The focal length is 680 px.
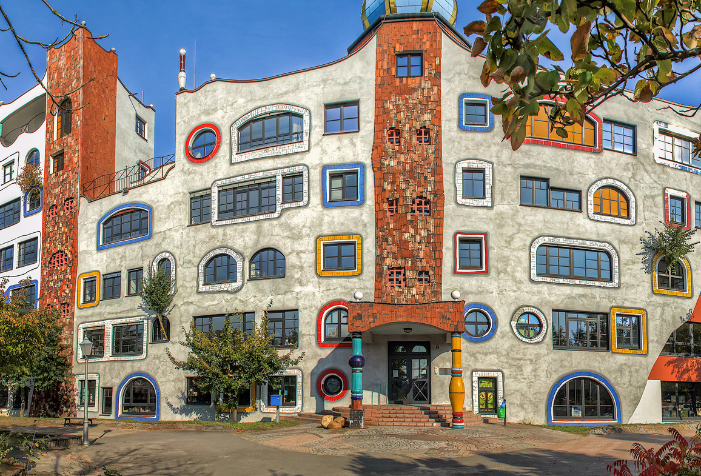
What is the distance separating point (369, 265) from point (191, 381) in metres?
9.40

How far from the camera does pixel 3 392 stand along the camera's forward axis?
37296 mm

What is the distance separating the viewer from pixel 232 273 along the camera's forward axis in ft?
96.0

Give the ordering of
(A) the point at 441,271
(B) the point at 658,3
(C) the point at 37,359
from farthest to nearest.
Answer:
(C) the point at 37,359 > (A) the point at 441,271 > (B) the point at 658,3

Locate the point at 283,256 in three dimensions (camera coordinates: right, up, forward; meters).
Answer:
(-2.78, -0.77, 28.35)

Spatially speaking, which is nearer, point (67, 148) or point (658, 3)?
point (658, 3)

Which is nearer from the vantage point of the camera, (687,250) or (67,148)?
(687,250)

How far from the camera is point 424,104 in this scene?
27.5m

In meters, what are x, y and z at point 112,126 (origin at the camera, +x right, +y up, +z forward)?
(-13.03, 6.11, 36.99)

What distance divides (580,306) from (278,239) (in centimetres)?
1245

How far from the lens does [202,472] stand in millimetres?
13892

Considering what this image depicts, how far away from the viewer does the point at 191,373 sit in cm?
2942

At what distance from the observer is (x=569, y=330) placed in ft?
88.9

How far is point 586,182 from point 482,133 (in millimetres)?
4745

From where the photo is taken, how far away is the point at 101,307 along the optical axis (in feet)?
108

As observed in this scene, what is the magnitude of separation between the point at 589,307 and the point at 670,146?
342 inches

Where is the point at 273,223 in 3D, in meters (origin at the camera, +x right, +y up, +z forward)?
(-3.25, 0.62, 28.61)

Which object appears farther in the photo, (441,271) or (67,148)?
(67,148)

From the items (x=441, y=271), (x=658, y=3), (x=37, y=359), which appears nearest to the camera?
(x=658, y=3)

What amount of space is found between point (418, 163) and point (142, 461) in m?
15.9

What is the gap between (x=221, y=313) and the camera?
29.1 m

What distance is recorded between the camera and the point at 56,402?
33.3 metres

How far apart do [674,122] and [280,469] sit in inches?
970
